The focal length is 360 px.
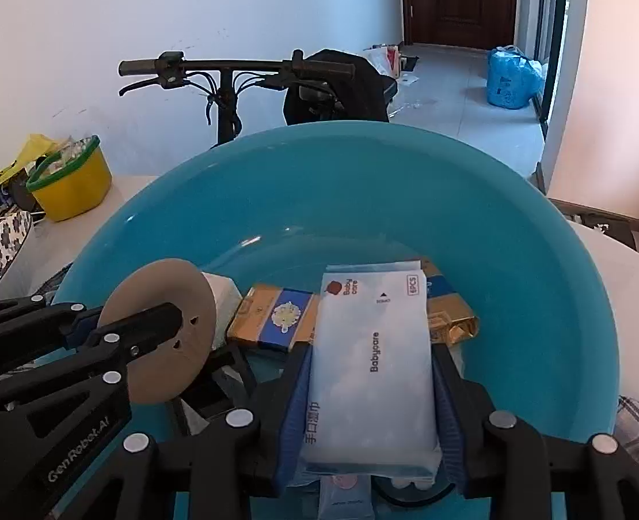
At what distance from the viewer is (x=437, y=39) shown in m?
3.20

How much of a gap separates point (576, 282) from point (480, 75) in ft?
10.23

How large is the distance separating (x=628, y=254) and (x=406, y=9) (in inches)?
155.71

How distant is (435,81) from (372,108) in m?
1.92

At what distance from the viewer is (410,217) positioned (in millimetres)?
262

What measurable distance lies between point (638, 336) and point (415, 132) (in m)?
0.26

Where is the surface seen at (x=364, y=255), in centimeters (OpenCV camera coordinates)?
(3.5, -0.4, 28.0)

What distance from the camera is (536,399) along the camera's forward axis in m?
0.14

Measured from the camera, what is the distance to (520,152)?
5.444 feet

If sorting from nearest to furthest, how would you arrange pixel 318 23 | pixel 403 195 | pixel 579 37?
pixel 403 195
pixel 579 37
pixel 318 23

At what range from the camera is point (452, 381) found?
9.0cm

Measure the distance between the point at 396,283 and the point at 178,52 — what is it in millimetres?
706

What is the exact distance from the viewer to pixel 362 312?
0.12 m

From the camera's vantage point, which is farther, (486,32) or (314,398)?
(486,32)

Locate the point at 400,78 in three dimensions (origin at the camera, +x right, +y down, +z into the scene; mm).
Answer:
(619, -1472, 2536)

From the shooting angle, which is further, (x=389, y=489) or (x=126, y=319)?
(x=389, y=489)

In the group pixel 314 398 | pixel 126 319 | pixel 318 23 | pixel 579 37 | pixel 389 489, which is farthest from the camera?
pixel 318 23

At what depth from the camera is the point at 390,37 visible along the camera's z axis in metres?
2.92

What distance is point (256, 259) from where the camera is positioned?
0.30 metres

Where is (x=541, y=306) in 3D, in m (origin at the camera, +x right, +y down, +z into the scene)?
(0.120, 0.026, 0.164)

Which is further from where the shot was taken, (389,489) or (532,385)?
(389,489)

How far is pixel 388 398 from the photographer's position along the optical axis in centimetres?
9.7

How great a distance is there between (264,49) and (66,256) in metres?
1.33
